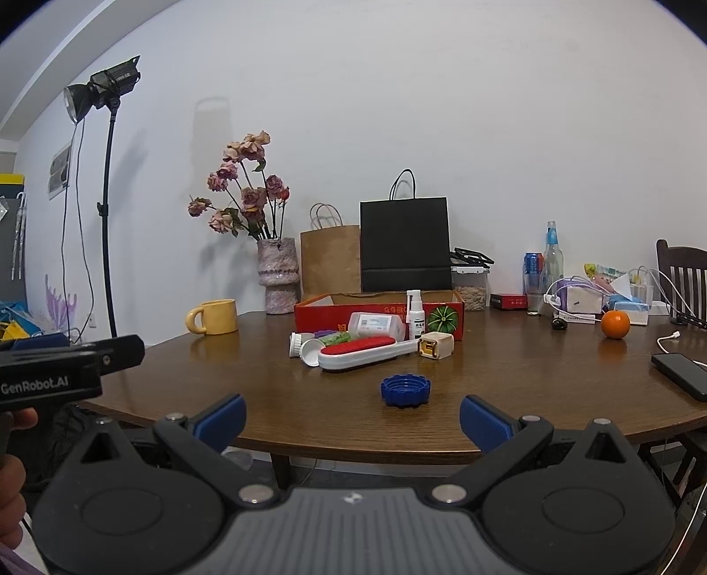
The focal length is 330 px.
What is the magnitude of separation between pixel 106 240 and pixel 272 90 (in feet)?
2.69

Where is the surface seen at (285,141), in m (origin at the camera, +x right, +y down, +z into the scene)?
(-0.243, -0.629, 1.024)

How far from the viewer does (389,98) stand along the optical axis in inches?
36.18

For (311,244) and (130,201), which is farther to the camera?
(130,201)

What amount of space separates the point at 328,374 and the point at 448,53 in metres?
1.13

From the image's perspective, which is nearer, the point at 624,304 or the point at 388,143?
the point at 624,304

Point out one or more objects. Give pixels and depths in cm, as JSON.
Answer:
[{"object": "blue lid", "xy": [405, 392], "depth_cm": 33.2}, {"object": "beige charger block", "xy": [438, 345], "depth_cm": 48.3}, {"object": "brown round table", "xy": [508, 389], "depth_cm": 35.6}, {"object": "flower vase", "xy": [279, 274], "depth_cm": 99.1}, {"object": "open red box", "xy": [309, 316], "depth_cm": 63.1}, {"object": "yellow mug", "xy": [214, 316], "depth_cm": 75.2}]

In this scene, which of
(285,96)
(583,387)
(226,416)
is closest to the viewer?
(226,416)

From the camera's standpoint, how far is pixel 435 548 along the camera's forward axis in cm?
4.1

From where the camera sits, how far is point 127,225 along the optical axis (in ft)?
4.12

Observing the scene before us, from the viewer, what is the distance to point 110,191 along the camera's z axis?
4.119ft

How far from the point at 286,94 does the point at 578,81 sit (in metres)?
1.09

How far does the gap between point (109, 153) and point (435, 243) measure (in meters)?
1.19

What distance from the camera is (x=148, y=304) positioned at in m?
1.29

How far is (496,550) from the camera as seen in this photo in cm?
3.9

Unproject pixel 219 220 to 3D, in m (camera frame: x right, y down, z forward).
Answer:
(-0.404, -0.297, 0.894)

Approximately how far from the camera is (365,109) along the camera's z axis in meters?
0.94

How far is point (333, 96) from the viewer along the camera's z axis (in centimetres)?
95.6
